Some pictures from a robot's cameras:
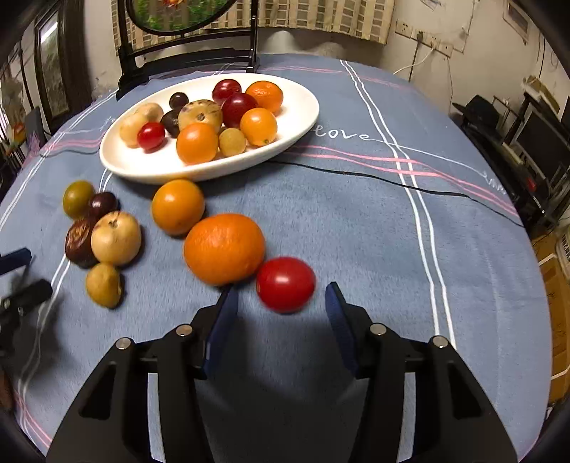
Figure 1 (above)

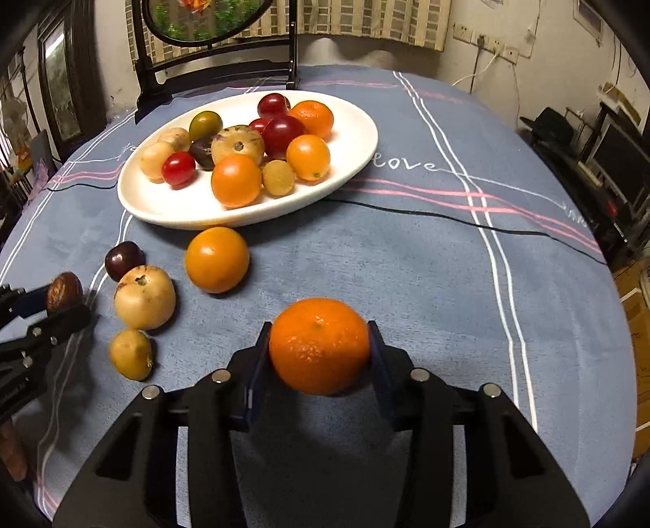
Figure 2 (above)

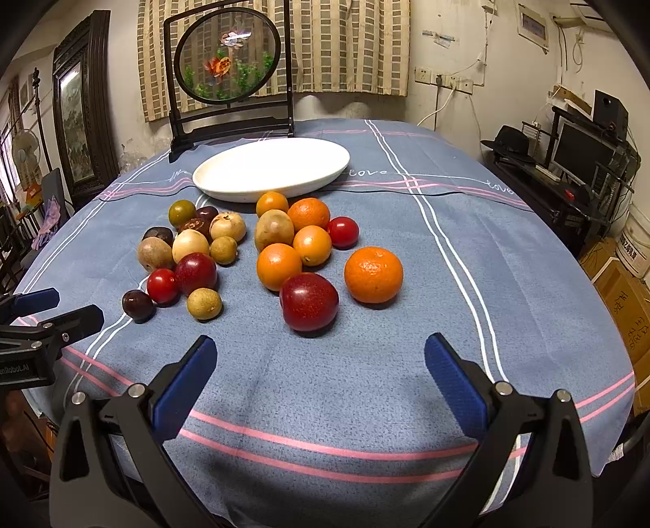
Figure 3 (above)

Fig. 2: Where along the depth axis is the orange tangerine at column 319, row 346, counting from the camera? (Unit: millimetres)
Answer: The estimated depth of the orange tangerine at column 319, row 346 from the camera is 93 millimeters.
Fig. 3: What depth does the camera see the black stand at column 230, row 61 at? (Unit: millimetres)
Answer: The black stand at column 230, row 61 has a depth from the camera of 460 millimeters.
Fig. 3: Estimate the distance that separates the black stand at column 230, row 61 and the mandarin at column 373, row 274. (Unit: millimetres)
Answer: Between the black stand at column 230, row 61 and the mandarin at column 373, row 274, the distance is 673 millimeters.
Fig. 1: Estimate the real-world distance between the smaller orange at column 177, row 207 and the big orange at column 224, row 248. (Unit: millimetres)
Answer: The estimated distance from the big orange at column 224, row 248 to the smaller orange at column 177, row 207 is 51 millimeters.
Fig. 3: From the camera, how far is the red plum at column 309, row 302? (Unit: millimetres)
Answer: The red plum at column 309, row 302 lies at roughly 157 millimeters from the camera.
